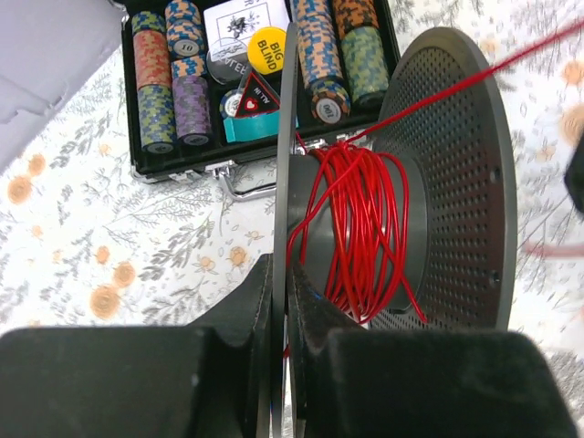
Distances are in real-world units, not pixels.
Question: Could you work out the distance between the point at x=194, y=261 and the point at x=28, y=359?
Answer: About 37.8 centimeters.

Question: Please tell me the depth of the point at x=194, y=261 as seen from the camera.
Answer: About 40.1 centimeters from the camera.

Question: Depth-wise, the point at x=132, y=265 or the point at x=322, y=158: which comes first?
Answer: The point at x=322, y=158 is nearer.

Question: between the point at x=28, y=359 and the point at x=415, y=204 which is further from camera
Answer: The farther one is the point at x=415, y=204.

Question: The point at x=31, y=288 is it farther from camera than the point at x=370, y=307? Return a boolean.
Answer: true

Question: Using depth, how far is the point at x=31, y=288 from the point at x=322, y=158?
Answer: approx 45.7 centimeters

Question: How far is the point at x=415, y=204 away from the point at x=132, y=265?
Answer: They're about 35.5 centimeters apart.

